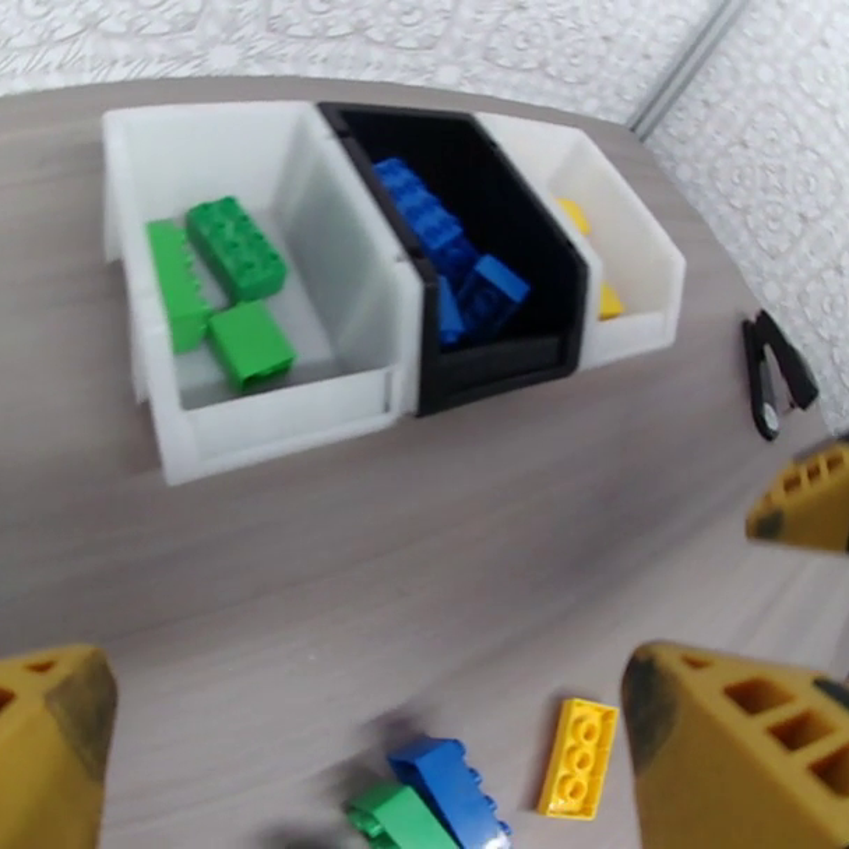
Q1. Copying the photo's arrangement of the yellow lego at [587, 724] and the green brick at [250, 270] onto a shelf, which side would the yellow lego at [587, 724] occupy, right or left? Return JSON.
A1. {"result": "right"}

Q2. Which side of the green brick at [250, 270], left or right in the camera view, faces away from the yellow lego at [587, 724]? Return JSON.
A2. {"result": "left"}

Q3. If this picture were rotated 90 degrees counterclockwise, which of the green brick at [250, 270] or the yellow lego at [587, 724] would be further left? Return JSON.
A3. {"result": "the green brick"}

